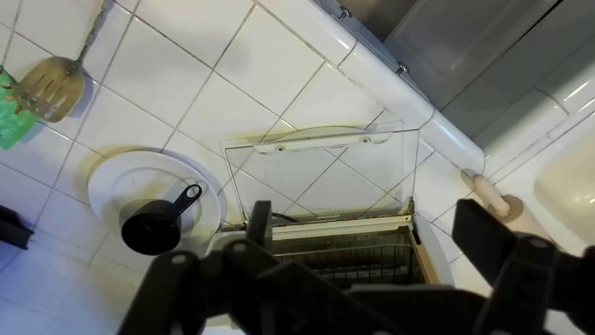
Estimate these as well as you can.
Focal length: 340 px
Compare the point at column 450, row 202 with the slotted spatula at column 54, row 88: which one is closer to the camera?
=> slotted spatula at column 54, row 88
